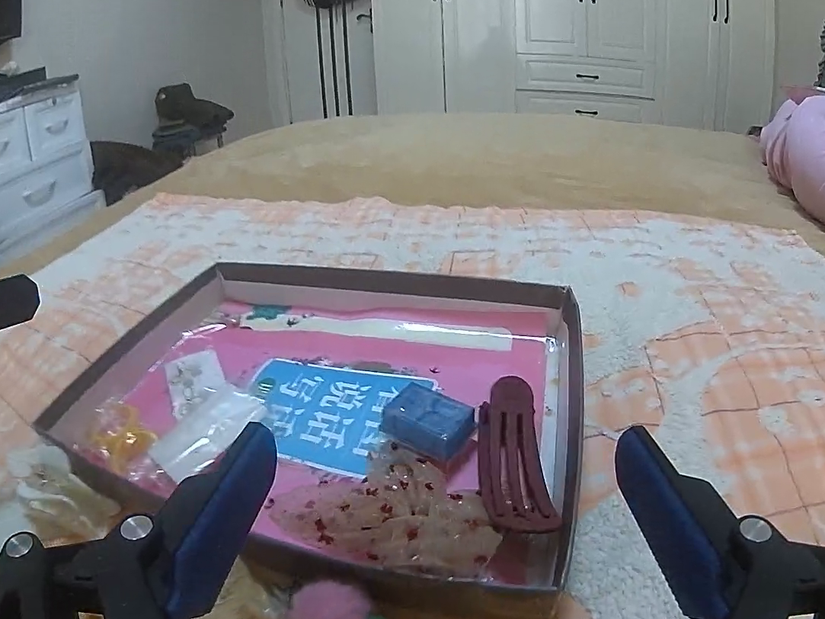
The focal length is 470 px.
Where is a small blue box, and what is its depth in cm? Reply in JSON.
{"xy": [422, 418], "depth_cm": 23.0}
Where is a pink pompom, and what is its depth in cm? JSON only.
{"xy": [329, 615], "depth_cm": 13.6}
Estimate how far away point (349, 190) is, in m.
0.67
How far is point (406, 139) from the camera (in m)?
1.08
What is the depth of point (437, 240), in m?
0.47
